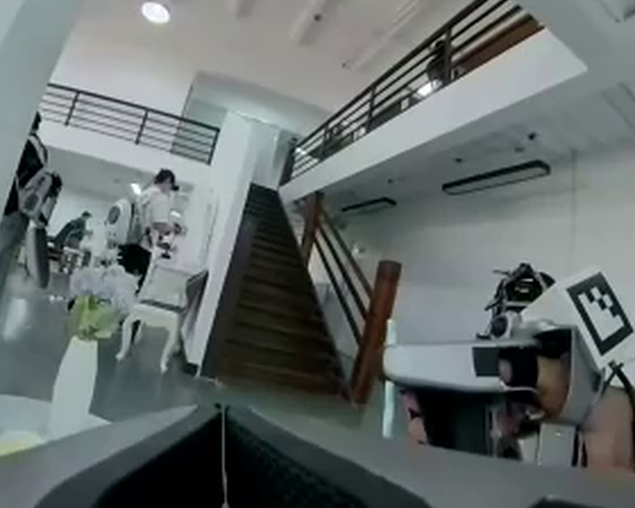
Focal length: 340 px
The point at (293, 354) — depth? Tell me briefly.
3.23 meters, roughly.
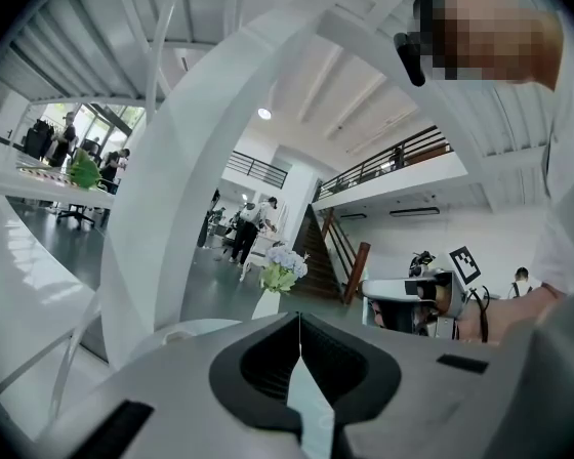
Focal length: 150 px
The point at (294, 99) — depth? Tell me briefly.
4.32 meters, roughly.
